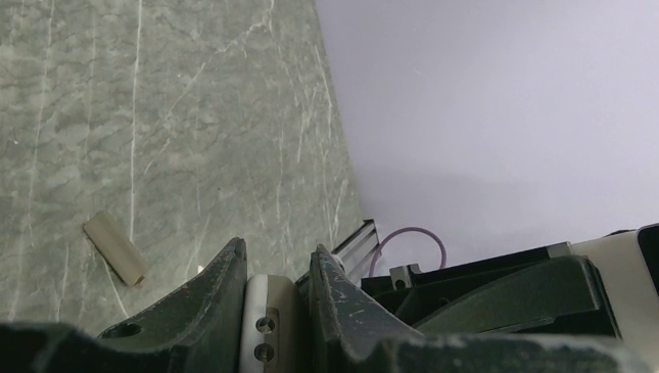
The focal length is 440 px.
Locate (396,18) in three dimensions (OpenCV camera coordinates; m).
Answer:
(0.109, -0.272, 0.732)

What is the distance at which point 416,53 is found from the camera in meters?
0.729

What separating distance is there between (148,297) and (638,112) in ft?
2.197

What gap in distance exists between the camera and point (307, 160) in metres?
0.624

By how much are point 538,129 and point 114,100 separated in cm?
59.4

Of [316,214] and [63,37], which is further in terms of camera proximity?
[316,214]

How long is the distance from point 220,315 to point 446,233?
2.343ft

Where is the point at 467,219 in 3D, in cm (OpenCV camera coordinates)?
(22.8, 5.5, 74.7)

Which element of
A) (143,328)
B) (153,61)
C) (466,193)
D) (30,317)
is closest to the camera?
(143,328)

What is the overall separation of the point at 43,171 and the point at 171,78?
0.158m

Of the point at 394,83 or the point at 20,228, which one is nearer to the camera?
the point at 20,228

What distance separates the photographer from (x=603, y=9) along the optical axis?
63.0 centimetres

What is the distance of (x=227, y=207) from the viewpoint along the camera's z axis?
0.442 metres

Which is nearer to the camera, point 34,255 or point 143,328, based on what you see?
point 143,328

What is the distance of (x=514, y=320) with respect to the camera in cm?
17.8

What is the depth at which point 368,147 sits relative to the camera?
78.6cm

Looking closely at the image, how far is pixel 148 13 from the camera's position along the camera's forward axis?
0.384 metres

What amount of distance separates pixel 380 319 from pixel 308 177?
534mm

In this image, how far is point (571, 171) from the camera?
678mm

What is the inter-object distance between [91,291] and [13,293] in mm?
52

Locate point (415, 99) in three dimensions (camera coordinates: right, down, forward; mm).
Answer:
(140, -143, 743)

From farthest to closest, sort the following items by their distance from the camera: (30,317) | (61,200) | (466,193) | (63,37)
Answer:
(466,193) → (63,37) → (61,200) → (30,317)

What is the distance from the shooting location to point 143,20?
37.7 cm
